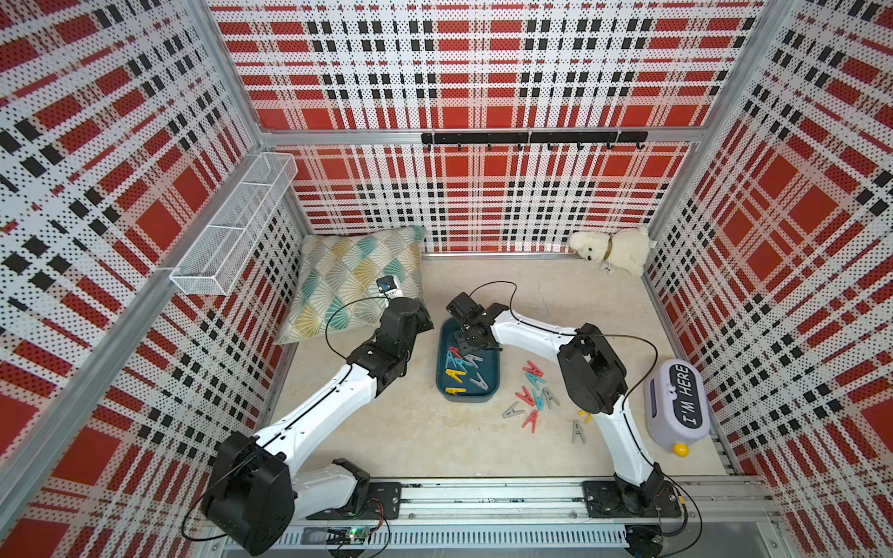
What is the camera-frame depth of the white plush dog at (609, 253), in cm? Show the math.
True size ≈ 14.3 cm
Opposite edges: (609, 232), (609, 274)
Apparent size = 274 - 232 = 42 px
Focal length ≈ 340 px
Distance = focal length × true size / apparent size = 340 × 14.3 / 42 = 115.8 cm
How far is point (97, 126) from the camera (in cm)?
52.9
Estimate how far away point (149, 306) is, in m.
0.57
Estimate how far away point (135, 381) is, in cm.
58.3
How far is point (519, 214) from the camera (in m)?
1.18
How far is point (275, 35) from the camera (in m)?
0.76
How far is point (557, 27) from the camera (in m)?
0.74
